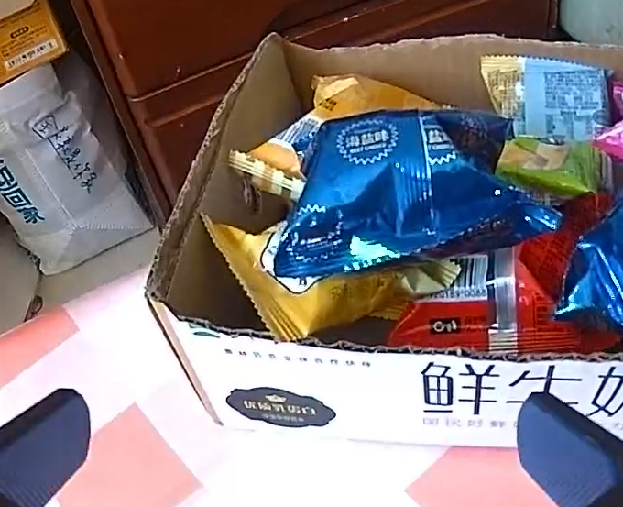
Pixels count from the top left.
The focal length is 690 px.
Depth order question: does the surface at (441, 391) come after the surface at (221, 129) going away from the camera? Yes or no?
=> no
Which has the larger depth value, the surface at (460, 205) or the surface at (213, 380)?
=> the surface at (213, 380)
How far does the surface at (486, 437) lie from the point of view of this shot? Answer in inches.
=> approx. 9.5 inches
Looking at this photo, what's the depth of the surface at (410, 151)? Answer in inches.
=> approx. 8.3 inches
